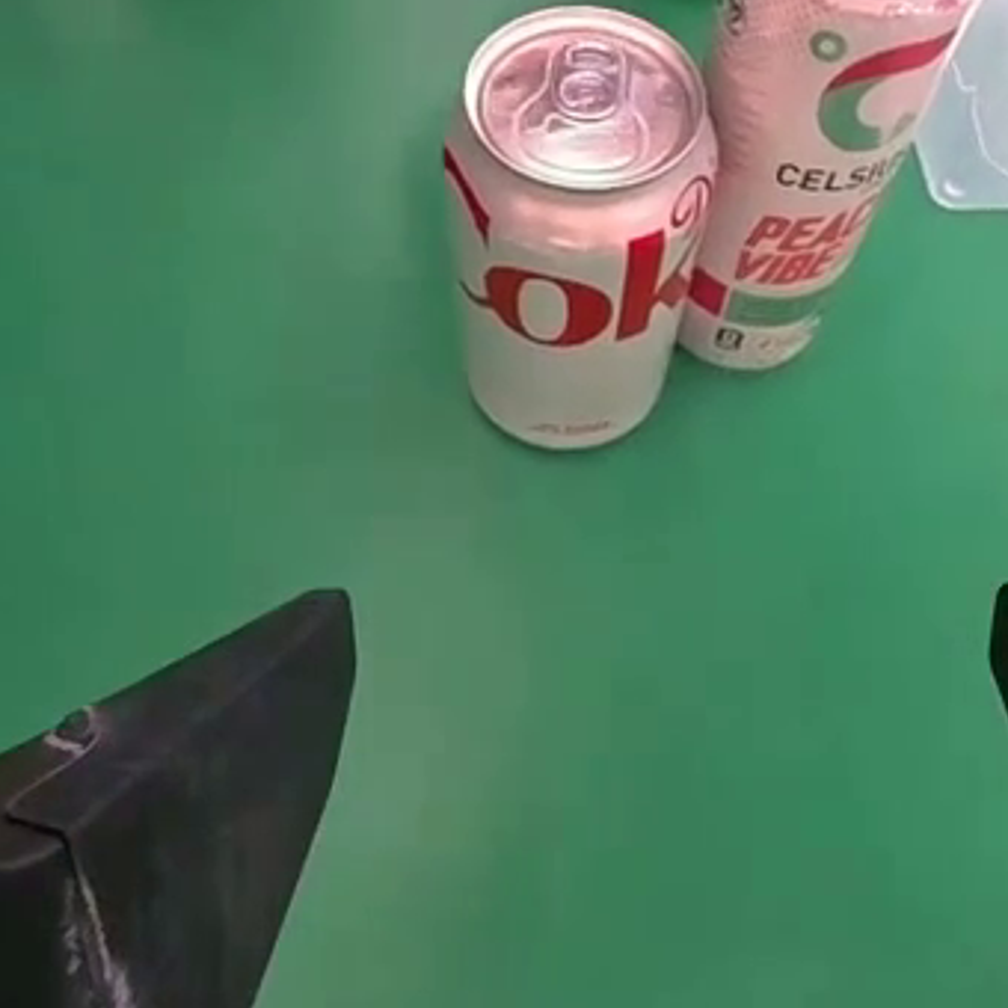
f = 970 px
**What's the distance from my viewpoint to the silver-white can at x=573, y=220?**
approx. 8.2 inches

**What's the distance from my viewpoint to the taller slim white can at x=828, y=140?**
approx. 8.9 inches

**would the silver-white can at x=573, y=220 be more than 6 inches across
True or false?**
false

